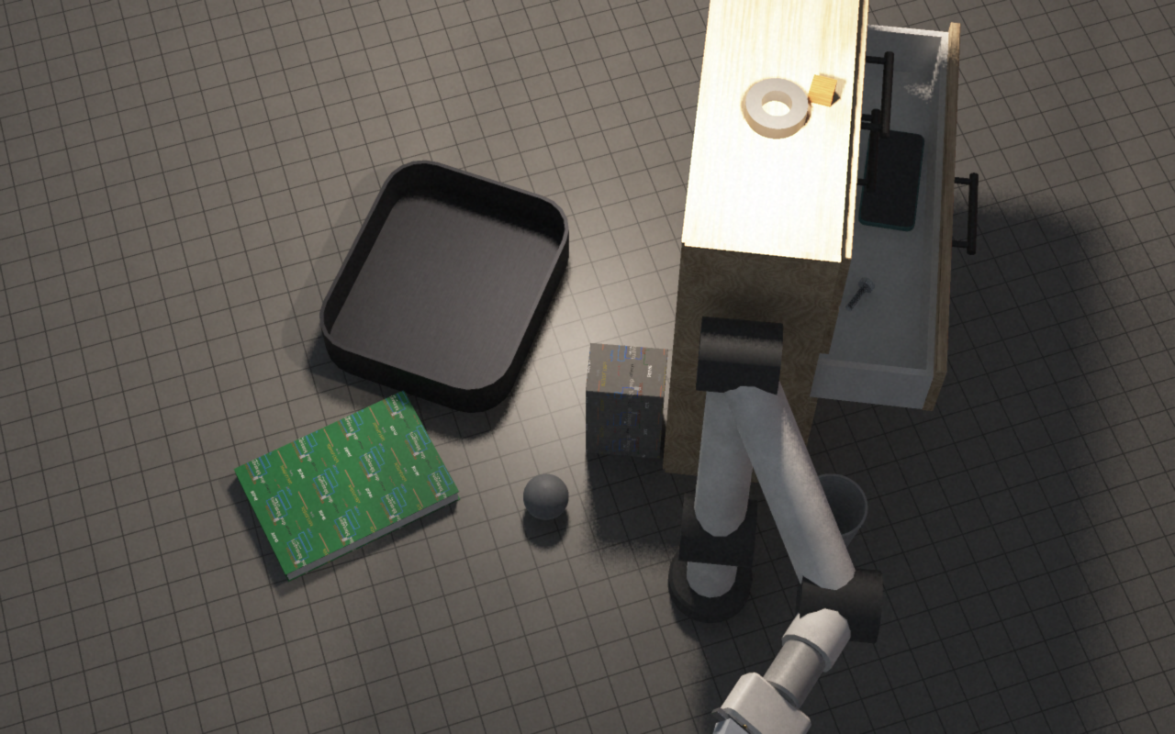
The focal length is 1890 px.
**Question:** depth from camera for the bin near (x=446, y=285)
A) 250 centimetres B) 526 centimetres C) 363 centimetres
**Answer:** A

**Question:** Looking at this photo, what's the depth of pixel (x=312, y=674)?
A) 225 centimetres B) 49 centimetres C) 105 centimetres
**Answer:** A

**Question:** Please tell me the depth of the block near (x=822, y=90) as seen from the camera.
A) 136 centimetres B) 197 centimetres
**Answer:** B

**Question:** If you measured straight from the bin near (x=446, y=285) to the block near (x=822, y=90) with a ruler, what would you get?
A) 71 centimetres B) 103 centimetres C) 34 centimetres D) 49 centimetres
**Answer:** A

